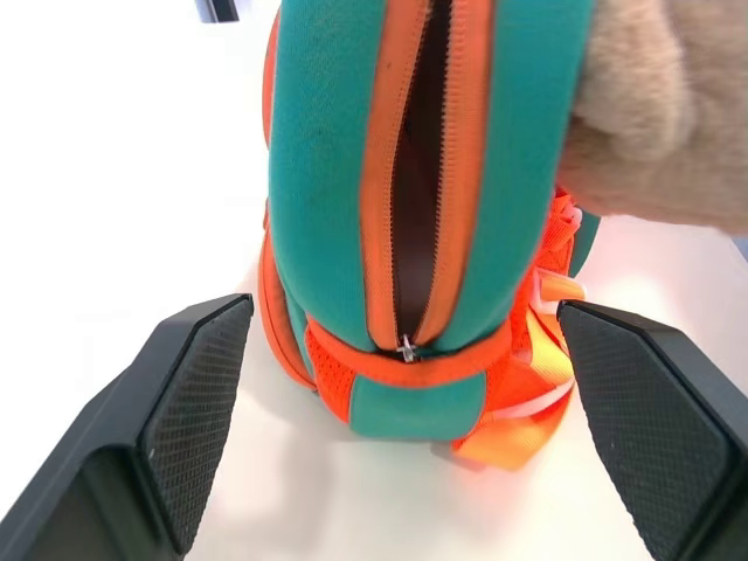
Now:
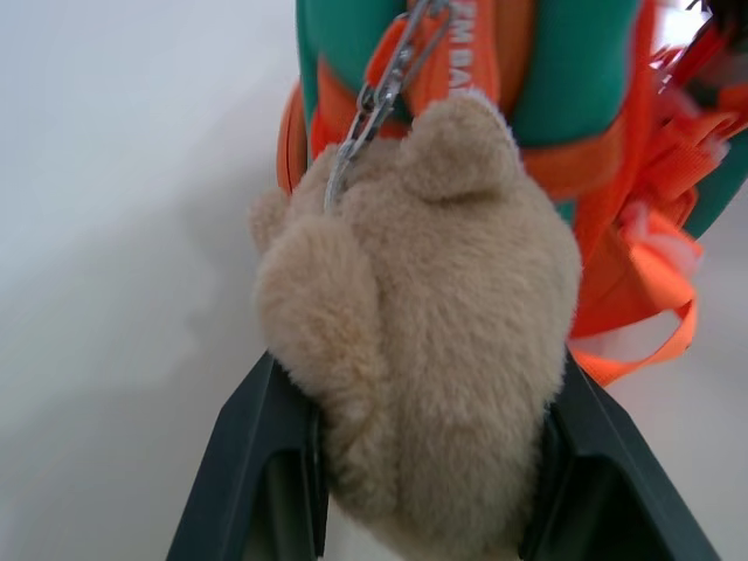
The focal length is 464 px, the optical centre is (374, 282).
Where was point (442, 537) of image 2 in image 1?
out of view
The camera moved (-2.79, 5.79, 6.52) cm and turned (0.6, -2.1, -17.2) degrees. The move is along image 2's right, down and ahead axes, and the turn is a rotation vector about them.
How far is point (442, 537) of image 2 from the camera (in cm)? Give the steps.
Match in image 1: out of view, so can't triangulate
Depth ≈ 6.7 cm
